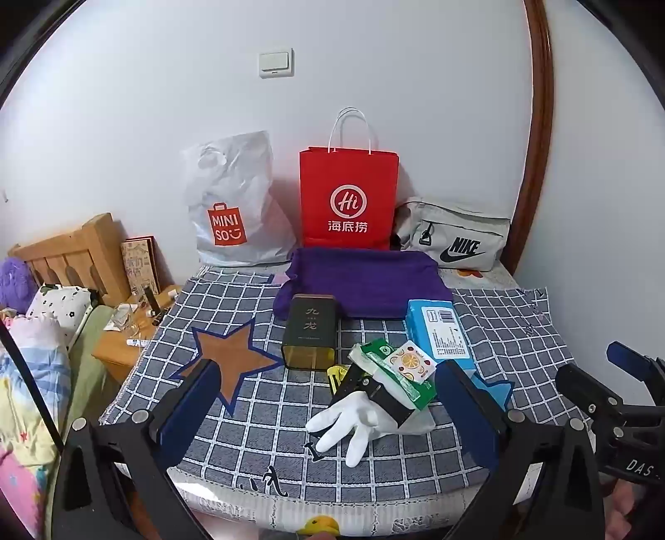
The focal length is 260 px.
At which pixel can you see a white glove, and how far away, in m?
[353,424], 0.278 m

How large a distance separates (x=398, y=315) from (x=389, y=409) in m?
0.213

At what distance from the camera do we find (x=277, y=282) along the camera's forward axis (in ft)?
1.883

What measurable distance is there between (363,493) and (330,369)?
19.2 cm

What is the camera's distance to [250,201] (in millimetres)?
496

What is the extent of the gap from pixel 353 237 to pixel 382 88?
42.0 centimetres

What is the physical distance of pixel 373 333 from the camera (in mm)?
460

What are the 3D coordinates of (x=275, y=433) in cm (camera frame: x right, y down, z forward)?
(-7.3, 19.7, 30.5)

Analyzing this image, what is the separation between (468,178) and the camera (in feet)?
2.096

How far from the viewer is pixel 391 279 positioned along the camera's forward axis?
1.944ft

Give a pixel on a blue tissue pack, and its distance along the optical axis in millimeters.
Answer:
(441, 332), 386 millimeters

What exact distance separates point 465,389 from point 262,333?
1.322 feet

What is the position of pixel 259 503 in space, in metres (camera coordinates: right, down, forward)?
(-0.083, 0.259, 0.219)

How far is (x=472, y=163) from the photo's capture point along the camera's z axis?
610 millimetres

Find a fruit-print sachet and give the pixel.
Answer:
(412, 364)

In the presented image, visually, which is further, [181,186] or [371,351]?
[181,186]

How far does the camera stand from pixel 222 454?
26.4 cm

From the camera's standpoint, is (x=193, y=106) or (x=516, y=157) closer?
(x=193, y=106)

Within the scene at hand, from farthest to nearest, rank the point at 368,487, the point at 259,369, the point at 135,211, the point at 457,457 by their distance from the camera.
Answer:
the point at 135,211 → the point at 259,369 → the point at 457,457 → the point at 368,487

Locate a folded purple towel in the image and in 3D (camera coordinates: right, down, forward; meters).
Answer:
(366,278), at (0.089, -0.023, 0.595)

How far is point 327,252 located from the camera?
24.88 inches
